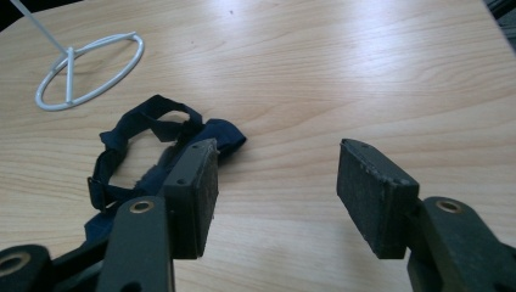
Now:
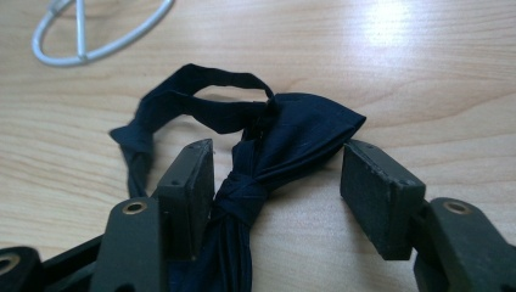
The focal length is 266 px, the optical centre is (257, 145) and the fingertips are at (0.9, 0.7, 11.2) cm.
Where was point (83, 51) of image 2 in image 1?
[70, 98]
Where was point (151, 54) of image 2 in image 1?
[118, 97]
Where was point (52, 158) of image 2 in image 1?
[39, 174]
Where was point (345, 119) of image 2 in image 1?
[229, 136]
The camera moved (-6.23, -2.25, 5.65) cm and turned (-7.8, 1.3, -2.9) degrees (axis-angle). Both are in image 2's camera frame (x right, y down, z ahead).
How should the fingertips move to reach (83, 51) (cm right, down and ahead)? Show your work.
Match in image 1: (70, 98)
Lens distortion: small
Corrected for the turn = (70, 98) rotated by (7.8, -1.3, 2.9) degrees = (57, 48)
Disparity in x = 57 − 83 = -26 px
Pixels from centre = 57 − 257 = -200 px
Depth = (focal length × move right − pixels from centre × move ahead) ÷ disparity = (266 × (-6.23) − (-200) × 5.65) ÷ (-26) = (-1657.18 − (-1130)) ÷ (-26) = -527.18 ÷ (-26) = 20.3 cm
Right of the camera ≈ -13.4 cm
Down from the camera ≈ -7.3 cm
From the fingertips = (right, down, depth) − fingertips = (-13.4, -7.3, 20.3) − (0.9, 0.7, 11.2) = (-14.3, -8.0, 9.1) cm
Between the fingers? no
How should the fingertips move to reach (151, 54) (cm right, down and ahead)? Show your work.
Match in image 1: (118, 97)
Lens distortion: small
Corrected for the turn = (118, 97) rotated by (7.8, -1.3, 2.9) degrees = (109, 50)
Disparity in x = 109 − 151 = -42 px
Pixels from centre = 109 − 257 = -148 px
Depth = (focal length × move right − pixels from centre × move ahead) ÷ disparity = (266 × (-6.23) − (-148) × 5.65) ÷ (-42) = (-1657.18 − (-836.2)) ÷ (-42) = -820.98 ÷ (-42) = 19.5 cm
Right of the camera = (x − centre x) × depth ÷ focal length = (151 − 257) × 19.5 ÷ 266 = -7.8 cm
Down from the camera = (y − centre y) × depth ÷ focal length = (54 − 145) × 19.5 ÷ 266 = -6.7 cm
From the fingertips = (right, down, depth) − fingertips = (-7.8, -6.7, 19.5) − (0.9, 0.7, 11.2) = (-8.7, -7.4, 8.3) cm
Between the fingers? no
